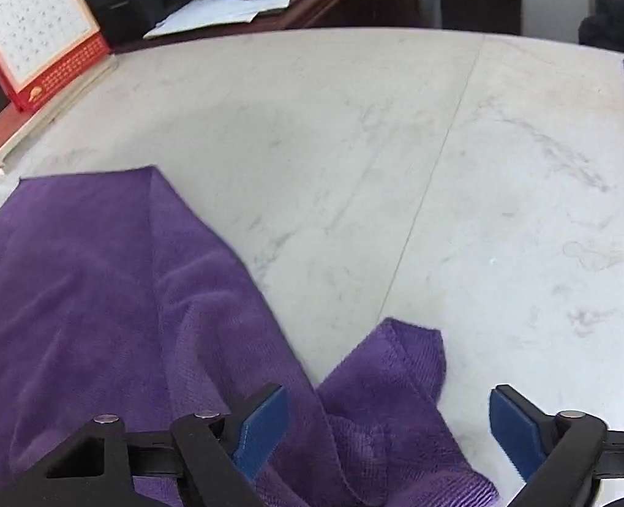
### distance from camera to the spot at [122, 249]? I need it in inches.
13.5

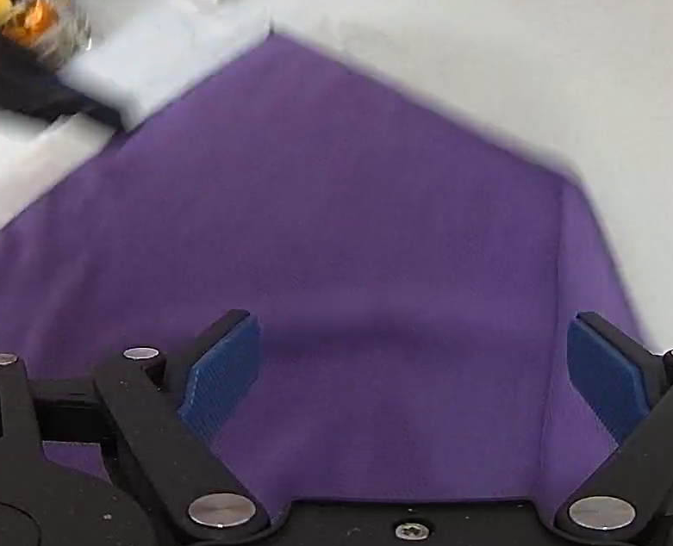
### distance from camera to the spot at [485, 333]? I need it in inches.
10.5

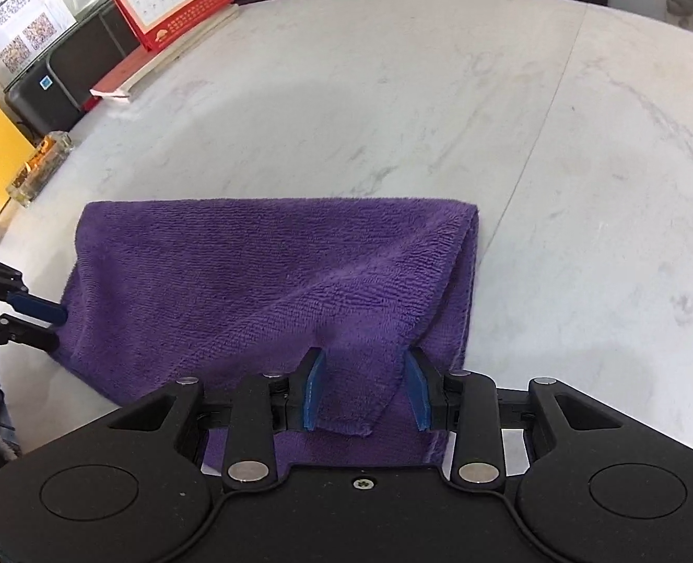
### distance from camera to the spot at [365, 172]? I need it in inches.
9.6

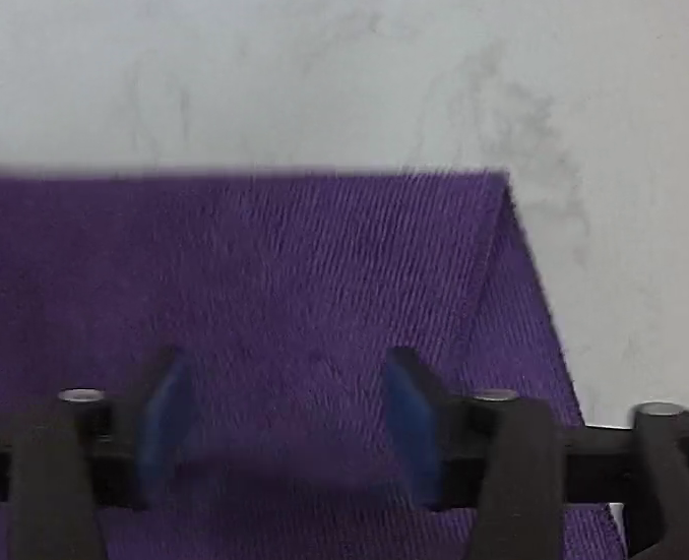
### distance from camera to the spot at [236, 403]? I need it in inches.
8.2

